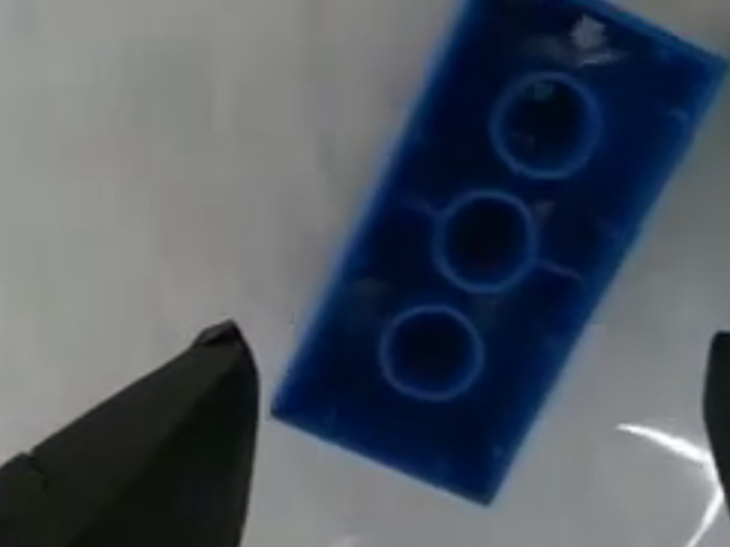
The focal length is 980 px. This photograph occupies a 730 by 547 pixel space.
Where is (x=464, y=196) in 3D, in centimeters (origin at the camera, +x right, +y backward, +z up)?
(1.2, -11.4, 0.9)

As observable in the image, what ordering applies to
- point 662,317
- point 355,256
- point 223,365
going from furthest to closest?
1. point 662,317
2. point 355,256
3. point 223,365

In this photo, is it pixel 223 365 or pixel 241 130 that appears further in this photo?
pixel 241 130

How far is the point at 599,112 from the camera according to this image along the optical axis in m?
0.111

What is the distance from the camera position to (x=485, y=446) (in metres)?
0.129

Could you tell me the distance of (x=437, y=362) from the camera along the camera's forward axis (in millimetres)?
124

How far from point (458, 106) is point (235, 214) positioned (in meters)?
0.040

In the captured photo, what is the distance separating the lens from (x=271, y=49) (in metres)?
0.132

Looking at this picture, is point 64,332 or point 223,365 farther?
point 64,332

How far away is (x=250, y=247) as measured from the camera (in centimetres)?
14.1

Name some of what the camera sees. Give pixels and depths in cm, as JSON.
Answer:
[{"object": "small blue studded plastic brick", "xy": [497, 223], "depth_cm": 11.8}]

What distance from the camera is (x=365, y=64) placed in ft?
0.435

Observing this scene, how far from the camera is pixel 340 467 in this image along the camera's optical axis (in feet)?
0.498

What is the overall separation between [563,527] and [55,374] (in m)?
0.081

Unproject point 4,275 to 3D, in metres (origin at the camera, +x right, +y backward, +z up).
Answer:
(-0.052, -0.143, 0.000)

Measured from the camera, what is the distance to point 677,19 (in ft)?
0.425
